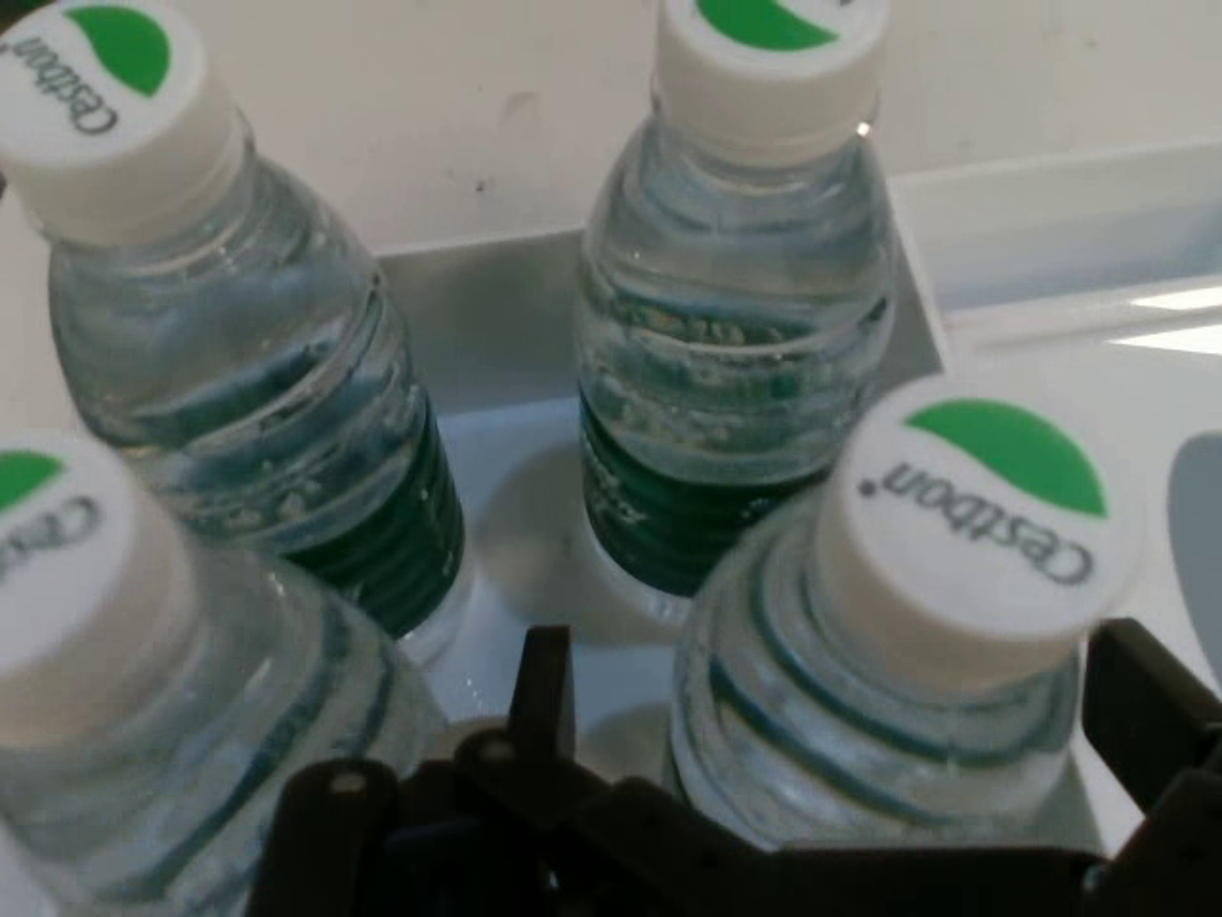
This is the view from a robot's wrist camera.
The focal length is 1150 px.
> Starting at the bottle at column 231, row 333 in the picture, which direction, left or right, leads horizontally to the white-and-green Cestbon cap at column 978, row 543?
right
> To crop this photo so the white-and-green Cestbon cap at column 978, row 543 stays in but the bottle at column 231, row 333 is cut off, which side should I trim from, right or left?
left
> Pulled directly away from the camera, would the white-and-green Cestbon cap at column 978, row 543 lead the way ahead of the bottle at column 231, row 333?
no
